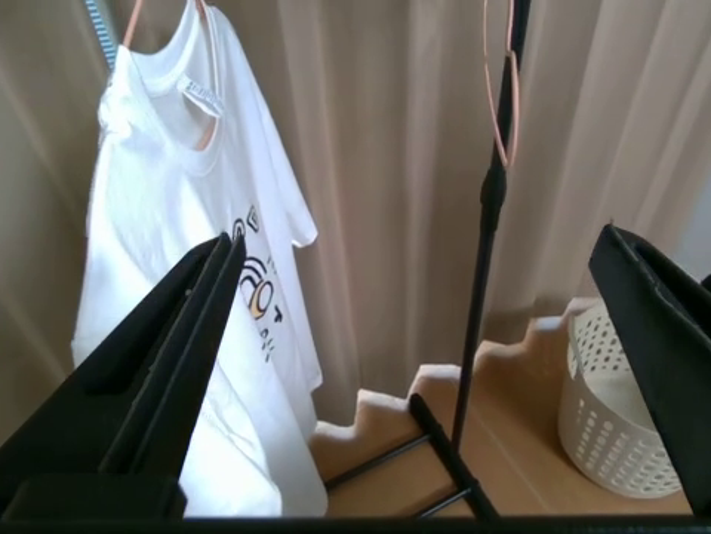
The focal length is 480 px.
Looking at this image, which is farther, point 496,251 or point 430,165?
point 496,251

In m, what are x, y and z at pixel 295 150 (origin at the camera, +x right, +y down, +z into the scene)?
(-0.086, -0.171, 0.713)

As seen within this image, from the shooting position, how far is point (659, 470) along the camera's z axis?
0.976m

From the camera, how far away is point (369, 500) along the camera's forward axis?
116.1 centimetres

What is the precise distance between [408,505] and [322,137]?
87.7 centimetres

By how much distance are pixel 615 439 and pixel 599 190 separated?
580 mm

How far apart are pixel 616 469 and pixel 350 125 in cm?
92.9

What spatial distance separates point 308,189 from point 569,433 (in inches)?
33.42

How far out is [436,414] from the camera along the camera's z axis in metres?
1.320

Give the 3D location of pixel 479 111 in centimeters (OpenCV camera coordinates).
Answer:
(22.3, -27.9, 85.9)

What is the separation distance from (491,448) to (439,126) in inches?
32.62

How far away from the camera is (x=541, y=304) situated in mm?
1404

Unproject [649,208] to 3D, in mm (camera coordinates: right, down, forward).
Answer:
(839, -168, 1330)

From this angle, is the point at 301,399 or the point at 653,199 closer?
the point at 301,399

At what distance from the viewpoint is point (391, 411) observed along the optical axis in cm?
133.9

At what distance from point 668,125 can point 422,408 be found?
0.939 m

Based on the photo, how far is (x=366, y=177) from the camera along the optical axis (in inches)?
33.62

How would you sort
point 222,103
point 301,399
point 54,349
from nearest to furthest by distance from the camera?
1. point 222,103
2. point 54,349
3. point 301,399

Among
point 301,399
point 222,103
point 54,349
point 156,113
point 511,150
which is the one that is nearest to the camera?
point 156,113

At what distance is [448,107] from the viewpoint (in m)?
0.851

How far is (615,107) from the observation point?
0.984m

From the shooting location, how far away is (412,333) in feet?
3.830

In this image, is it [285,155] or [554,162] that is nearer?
[285,155]
